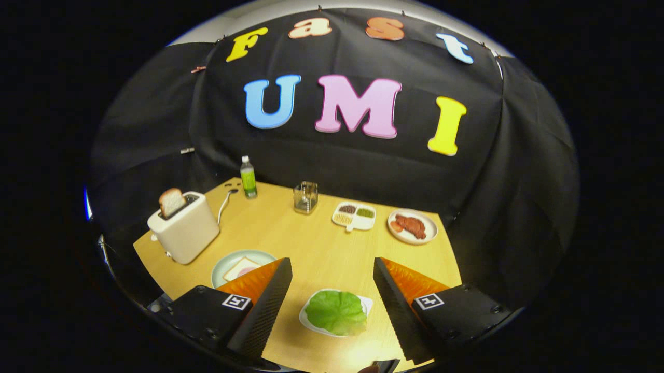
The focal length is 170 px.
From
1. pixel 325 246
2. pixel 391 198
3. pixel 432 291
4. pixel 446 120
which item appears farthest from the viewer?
pixel 391 198

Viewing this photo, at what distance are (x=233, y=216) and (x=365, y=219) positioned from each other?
1.700ft

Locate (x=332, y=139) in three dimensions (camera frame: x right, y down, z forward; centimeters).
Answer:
(-1.8, -27.2, 71.0)

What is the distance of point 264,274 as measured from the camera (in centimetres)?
10.5

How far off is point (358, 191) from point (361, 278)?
0.493 meters

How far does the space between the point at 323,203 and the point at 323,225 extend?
0.164m

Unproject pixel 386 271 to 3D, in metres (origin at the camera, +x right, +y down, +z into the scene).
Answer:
(0.039, 0.069, 0.115)

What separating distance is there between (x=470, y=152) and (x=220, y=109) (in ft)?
4.603

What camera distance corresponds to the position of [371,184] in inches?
30.31

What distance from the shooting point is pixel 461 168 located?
2.062 ft

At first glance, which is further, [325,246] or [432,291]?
[325,246]

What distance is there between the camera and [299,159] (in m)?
0.793

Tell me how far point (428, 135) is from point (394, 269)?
0.693 metres

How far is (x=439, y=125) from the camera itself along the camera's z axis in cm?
57.2

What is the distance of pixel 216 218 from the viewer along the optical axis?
55.2 cm

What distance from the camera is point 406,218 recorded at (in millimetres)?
602

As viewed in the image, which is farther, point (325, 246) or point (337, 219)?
point (337, 219)

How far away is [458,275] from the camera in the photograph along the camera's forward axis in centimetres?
34.9

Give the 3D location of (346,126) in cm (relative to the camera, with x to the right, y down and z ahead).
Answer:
(4.4, -32.6, 66.8)

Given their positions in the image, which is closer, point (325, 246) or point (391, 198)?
point (325, 246)

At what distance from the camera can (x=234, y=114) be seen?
0.748 metres

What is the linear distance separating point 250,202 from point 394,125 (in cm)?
73.4

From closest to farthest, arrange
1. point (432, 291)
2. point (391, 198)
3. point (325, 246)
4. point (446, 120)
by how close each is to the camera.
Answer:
point (432, 291) → point (325, 246) → point (446, 120) → point (391, 198)
